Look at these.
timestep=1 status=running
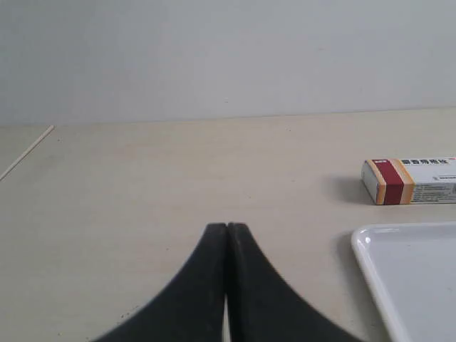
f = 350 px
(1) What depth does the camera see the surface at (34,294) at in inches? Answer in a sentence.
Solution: The image puts the surface at (34,294) at a depth of 13.9 in.
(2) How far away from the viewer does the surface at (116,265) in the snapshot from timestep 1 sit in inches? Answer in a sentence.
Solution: The distance from the camera to the surface at (116,265) in the snapshot from timestep 1 comes out to 14.9 in.
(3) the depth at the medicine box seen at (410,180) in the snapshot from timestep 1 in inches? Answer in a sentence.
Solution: Seen from the camera, the medicine box seen at (410,180) in the snapshot from timestep 1 lies at a depth of 16.4 in.
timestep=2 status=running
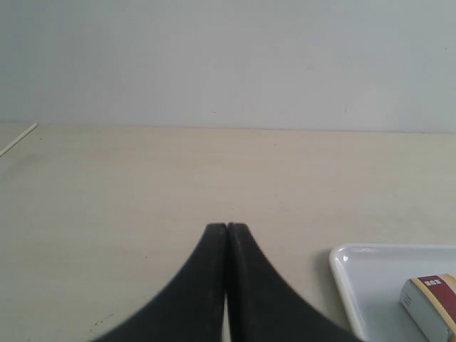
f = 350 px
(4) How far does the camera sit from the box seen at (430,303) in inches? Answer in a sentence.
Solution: In this image, the depth of the box seen at (430,303) is roughly 10.1 in.
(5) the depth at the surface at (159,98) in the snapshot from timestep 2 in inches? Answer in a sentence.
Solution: The distance between the lens and the surface at (159,98) in the snapshot from timestep 2 is 26.5 in.
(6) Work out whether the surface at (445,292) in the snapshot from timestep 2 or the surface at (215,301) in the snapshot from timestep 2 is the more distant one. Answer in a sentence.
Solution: Out of the surface at (445,292) in the snapshot from timestep 2 and the surface at (215,301) in the snapshot from timestep 2, the one further from the camera is the surface at (445,292) in the snapshot from timestep 2.
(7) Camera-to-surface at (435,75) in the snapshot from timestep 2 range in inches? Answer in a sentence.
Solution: The range from the camera to the surface at (435,75) in the snapshot from timestep 2 is 25.0 in.
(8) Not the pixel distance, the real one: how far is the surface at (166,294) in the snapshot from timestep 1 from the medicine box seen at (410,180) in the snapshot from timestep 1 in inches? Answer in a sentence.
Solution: The direct distance between the surface at (166,294) in the snapshot from timestep 1 and the medicine box seen at (410,180) in the snapshot from timestep 1 works out to 16.3 in.
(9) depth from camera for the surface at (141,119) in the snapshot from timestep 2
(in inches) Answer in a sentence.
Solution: Measured from the camera, the surface at (141,119) in the snapshot from timestep 2 is 27.5 in away.
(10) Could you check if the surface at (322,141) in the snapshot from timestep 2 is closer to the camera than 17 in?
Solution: no
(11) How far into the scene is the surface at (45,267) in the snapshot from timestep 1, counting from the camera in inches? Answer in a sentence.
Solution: The camera sees the surface at (45,267) in the snapshot from timestep 1 at a depth of 15.1 in.
